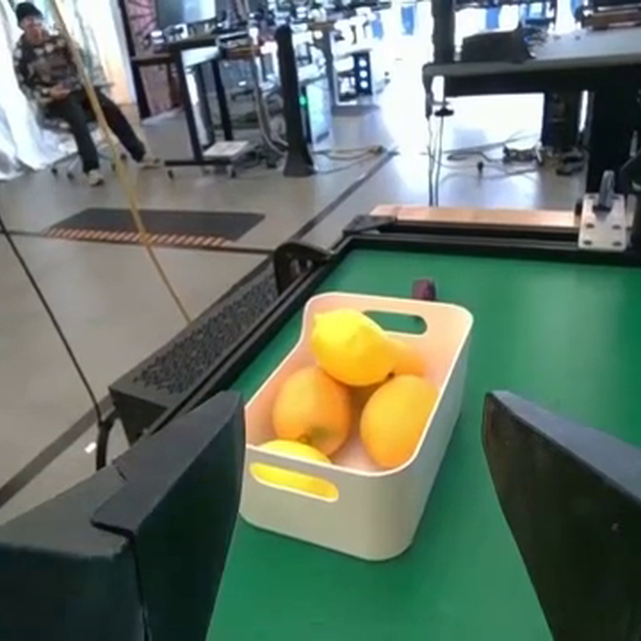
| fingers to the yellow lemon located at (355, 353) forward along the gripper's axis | 27.9 cm |
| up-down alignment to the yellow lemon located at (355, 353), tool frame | 10.2 cm down |
